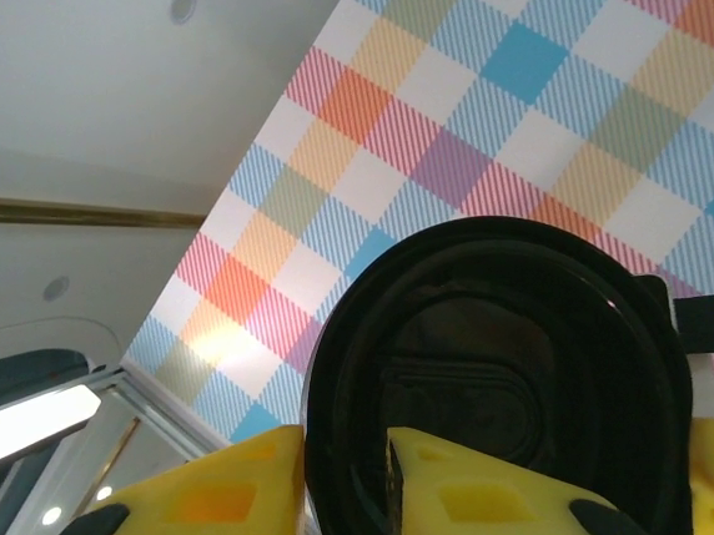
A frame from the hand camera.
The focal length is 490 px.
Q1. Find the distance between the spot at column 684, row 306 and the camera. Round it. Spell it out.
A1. Nineteen centimetres.

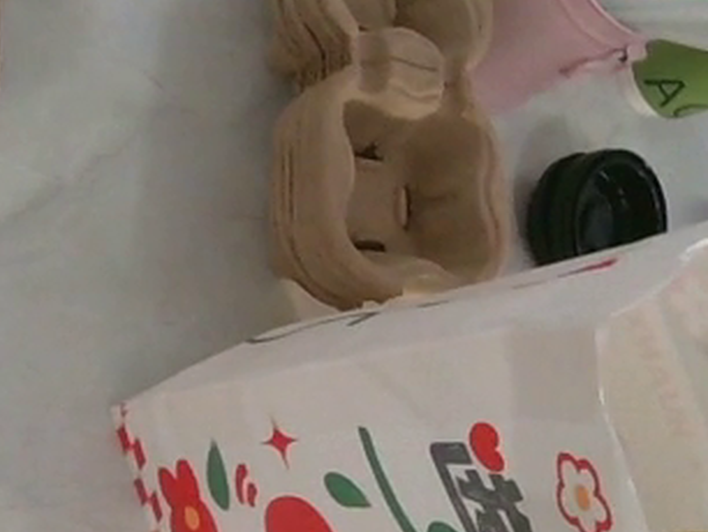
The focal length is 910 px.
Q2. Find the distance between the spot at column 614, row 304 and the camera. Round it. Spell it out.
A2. Seventeen centimetres.

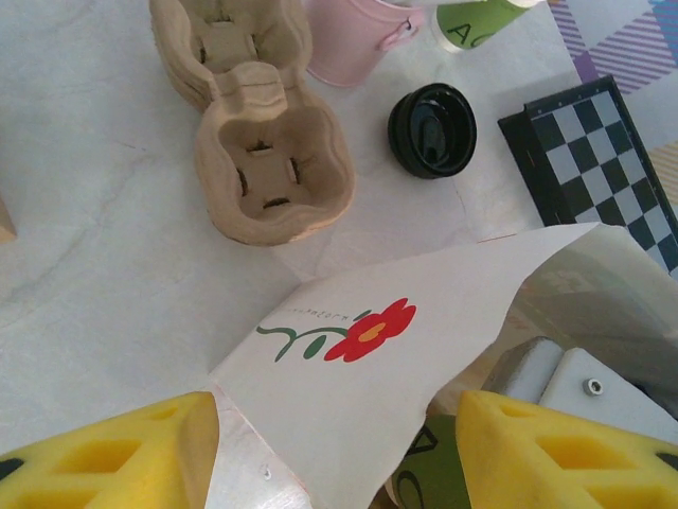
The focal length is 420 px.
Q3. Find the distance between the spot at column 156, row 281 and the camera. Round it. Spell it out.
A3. Thirty-two centimetres.

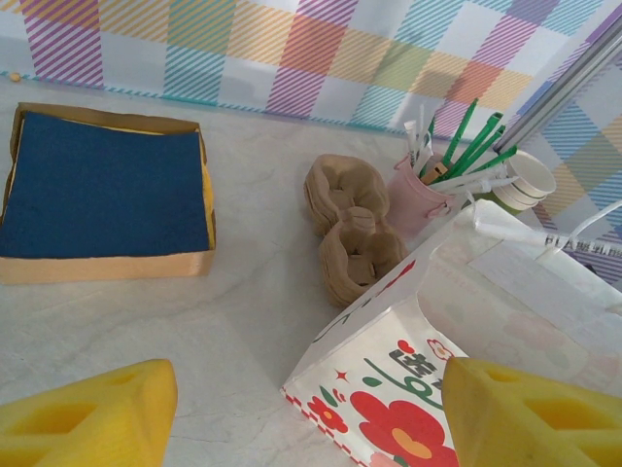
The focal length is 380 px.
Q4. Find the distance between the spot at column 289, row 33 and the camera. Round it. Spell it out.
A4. Fifty-nine centimetres.

